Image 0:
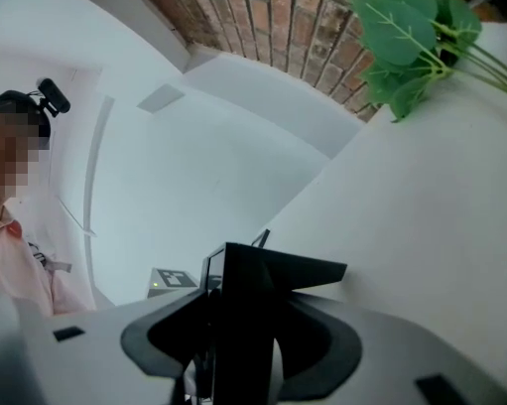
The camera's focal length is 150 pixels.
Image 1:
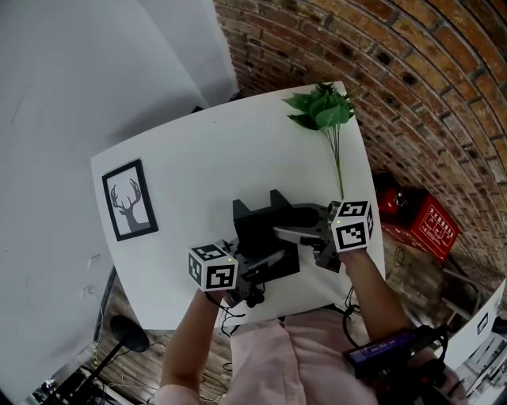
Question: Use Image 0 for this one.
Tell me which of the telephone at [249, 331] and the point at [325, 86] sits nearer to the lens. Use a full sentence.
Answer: Of the telephone at [249, 331] and the point at [325, 86], the shallower in depth is the telephone at [249, 331].

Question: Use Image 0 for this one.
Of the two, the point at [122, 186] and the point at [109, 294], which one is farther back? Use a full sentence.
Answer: Checking the point at [122, 186] against the point at [109, 294], the farther from the camera turns out to be the point at [109, 294].

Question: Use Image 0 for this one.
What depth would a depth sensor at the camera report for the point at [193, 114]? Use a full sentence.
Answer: Looking through the camera, the point at [193, 114] is about 69.5 centimetres away.

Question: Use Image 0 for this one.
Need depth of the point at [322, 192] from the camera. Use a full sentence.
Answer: The camera sees the point at [322, 192] at a depth of 27.4 centimetres.

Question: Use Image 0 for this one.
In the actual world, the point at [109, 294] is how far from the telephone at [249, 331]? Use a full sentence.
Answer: Between the point at [109, 294] and the telephone at [249, 331], the distance is 230.4 centimetres.

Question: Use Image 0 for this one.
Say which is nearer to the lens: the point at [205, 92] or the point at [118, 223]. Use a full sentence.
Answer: The nearer to the camera, of the point at [205, 92] and the point at [118, 223], is the point at [205, 92].

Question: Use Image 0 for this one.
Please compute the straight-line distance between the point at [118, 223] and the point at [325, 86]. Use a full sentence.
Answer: The Euclidean distance from the point at [118, 223] to the point at [325, 86] measures 149.1 centimetres.

